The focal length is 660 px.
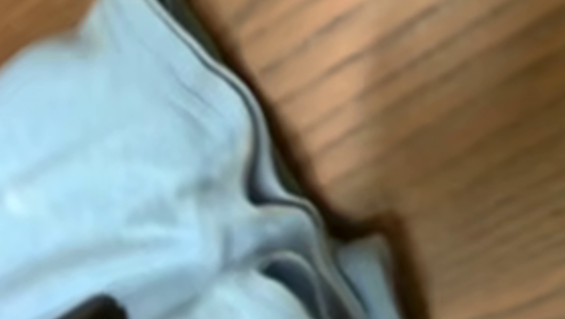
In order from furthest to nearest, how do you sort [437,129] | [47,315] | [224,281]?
[47,315] → [224,281] → [437,129]

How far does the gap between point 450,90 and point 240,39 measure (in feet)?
0.22

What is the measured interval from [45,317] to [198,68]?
0.11 m

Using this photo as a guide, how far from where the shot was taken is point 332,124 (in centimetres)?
20.5

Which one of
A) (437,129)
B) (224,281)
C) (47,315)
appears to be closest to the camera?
(437,129)

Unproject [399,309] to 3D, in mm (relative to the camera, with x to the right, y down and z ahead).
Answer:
(38, 48, 213)

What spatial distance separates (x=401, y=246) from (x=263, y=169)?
0.164ft

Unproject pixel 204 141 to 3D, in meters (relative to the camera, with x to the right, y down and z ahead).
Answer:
(-0.024, -0.006, 0.212)

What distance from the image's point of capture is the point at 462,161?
0.20 m

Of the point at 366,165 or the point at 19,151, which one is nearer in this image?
the point at 366,165

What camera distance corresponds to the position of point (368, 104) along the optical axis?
0.20m

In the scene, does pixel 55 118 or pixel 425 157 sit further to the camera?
pixel 55 118

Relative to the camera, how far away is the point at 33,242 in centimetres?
23.9

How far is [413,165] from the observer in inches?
7.92

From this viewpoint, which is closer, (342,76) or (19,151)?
(342,76)

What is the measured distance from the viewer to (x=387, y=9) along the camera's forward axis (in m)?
0.19

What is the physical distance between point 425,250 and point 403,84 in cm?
5.3

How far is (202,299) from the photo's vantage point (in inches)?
8.87

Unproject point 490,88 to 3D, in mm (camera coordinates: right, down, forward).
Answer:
(62, -21, 188)

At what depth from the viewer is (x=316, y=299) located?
0.696 feet

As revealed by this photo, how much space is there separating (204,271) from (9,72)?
0.09 metres

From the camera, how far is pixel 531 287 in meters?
0.20

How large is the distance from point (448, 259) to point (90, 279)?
0.389ft
